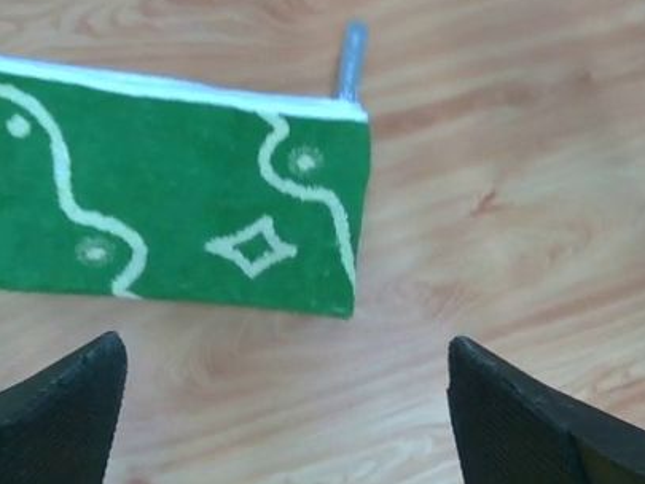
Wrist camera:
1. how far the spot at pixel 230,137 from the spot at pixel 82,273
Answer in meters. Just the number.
0.109
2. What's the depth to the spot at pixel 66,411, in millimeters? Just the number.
109
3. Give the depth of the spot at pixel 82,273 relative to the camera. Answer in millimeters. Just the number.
315
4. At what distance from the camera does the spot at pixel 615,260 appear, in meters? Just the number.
0.400
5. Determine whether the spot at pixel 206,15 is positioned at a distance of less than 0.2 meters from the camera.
No.
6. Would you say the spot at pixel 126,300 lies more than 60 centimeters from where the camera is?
No.
